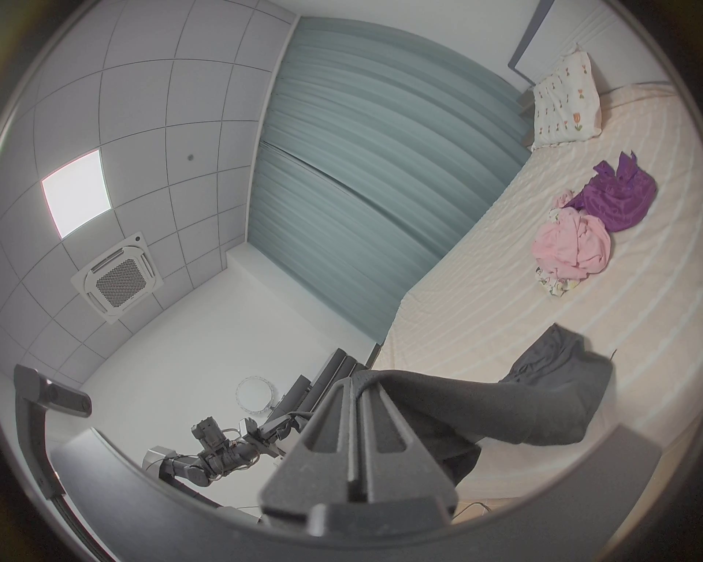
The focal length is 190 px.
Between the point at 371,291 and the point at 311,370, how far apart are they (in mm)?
1454

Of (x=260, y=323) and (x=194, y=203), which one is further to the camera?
(x=260, y=323)

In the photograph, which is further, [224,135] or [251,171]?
[251,171]

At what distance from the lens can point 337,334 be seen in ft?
9.057

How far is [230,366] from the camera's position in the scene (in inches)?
86.61

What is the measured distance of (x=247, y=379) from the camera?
2.185 meters

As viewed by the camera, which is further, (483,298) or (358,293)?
(358,293)

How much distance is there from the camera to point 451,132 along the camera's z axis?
1.160 m

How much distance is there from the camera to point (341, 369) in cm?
247.6

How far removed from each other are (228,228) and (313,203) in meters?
1.500

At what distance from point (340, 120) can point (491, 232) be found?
64.80 inches

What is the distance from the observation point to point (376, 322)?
8.901ft

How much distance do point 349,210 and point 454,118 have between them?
1.324m

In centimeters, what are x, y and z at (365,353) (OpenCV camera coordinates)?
(21.9, 108.1, 274.5)

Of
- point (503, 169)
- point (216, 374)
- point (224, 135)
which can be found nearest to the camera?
point (503, 169)

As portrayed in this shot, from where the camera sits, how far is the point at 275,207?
241.6 centimetres

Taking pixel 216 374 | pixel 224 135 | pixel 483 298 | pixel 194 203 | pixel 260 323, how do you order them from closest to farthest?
pixel 483 298
pixel 224 135
pixel 194 203
pixel 216 374
pixel 260 323

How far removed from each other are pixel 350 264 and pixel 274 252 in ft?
4.582

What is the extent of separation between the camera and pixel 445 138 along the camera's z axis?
3.964ft

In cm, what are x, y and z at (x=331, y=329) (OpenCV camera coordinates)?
(-28.5, 71.8, 277.3)

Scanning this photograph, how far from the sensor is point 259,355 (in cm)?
244.9

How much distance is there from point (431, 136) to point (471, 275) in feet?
4.051

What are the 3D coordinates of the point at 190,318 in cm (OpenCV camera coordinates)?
(-243.4, 55.8, 231.8)
